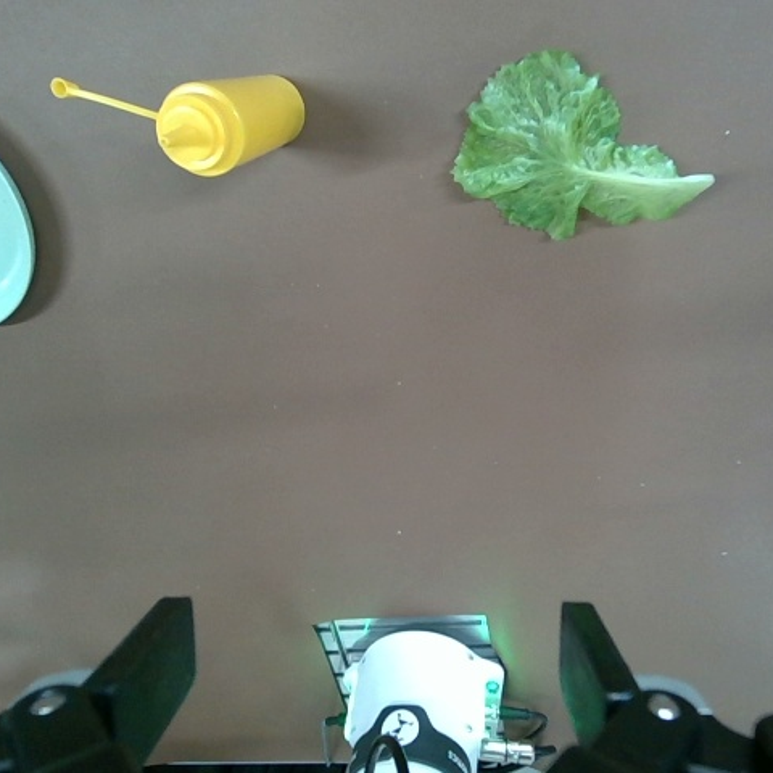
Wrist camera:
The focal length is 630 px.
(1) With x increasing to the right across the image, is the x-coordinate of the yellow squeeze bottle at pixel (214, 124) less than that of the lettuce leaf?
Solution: Yes.
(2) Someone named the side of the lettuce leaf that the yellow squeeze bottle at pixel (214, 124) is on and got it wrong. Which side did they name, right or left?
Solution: Right.
